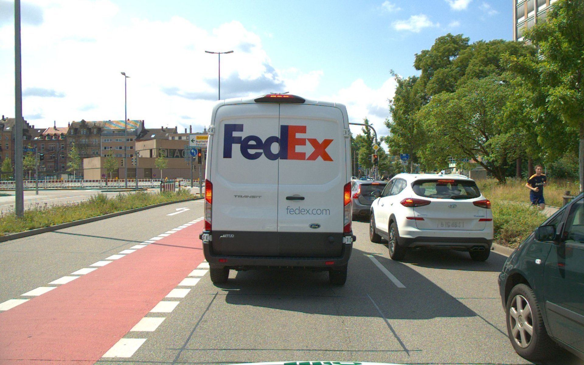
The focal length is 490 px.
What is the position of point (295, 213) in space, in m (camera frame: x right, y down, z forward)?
(-0.02, 0.40, 6.19)

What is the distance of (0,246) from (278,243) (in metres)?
7.53

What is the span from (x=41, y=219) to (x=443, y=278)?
11493mm

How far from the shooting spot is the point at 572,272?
359 cm

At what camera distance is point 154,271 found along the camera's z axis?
8045mm

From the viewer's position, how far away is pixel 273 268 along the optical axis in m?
7.02

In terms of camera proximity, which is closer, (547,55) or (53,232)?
(547,55)

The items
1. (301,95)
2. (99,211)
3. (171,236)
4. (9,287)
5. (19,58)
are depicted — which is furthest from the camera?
(99,211)

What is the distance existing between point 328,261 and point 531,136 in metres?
18.3

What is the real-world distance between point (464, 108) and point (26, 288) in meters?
35.2

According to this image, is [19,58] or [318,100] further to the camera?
[19,58]

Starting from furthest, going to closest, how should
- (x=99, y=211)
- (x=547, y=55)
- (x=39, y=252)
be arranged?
(x=99, y=211) → (x=39, y=252) → (x=547, y=55)

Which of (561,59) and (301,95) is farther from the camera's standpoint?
(561,59)

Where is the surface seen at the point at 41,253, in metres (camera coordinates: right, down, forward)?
(-4.98, 1.38, 9.59)

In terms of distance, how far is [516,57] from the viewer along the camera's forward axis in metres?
9.56

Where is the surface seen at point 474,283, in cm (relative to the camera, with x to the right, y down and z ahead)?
(270, 151, 746)

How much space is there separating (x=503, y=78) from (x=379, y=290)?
3229 cm

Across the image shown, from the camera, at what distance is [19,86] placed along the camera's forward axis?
13.8 m

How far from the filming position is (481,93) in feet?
111

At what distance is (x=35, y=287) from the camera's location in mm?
6739

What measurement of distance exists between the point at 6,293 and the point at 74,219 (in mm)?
9214

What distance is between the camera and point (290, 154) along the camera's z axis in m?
6.23

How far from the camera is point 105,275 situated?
25.4 ft
